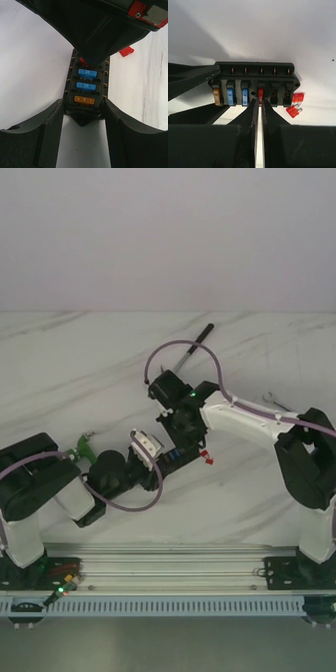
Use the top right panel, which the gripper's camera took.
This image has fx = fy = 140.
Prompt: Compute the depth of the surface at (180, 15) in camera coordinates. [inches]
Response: 5.7 in

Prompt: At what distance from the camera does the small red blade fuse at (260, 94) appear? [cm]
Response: 14.6 cm

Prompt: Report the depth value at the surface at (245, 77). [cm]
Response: 15.0 cm

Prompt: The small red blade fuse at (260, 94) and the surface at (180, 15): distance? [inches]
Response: 4.5 in

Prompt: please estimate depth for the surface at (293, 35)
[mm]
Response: 144 mm

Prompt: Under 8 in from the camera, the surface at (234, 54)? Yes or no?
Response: yes

